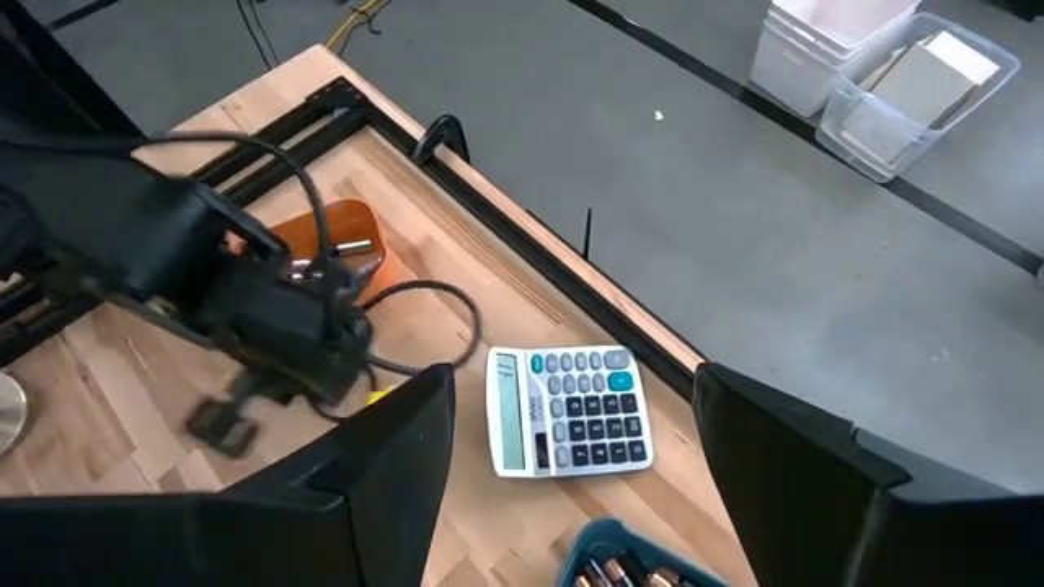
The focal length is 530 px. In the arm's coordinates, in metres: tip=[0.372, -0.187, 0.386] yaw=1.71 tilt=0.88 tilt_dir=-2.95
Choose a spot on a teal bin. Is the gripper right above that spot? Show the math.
Teal bin: pixel (604, 538)
Where the gripper would land: (575, 538)
Error right in the image: about 0.025 m
Error up in the image: about 0.003 m
Image right, in the arm's axes = (cos(yaw), sin(yaw)) = (cos(1.71), sin(1.71)) = (-0.139, 0.990)
Image up, in the arm's axes = (-sin(yaw), cos(yaw)) = (-0.990, -0.139)
Move = error right * image right + error up * image up = 0.025 * (-0.139, 0.990) + 0.003 * (-0.990, -0.139) = (-0.006, 0.024) m
New position = tip + move = (0.372, -0.187) + (-0.006, 0.024) = (0.366, -0.163) m
Length of the move = sqrt((-0.006)^2 + 0.024^2) = 0.025 m
Lined up (within 0.02 m)? 0.025 >= 0.02, so no
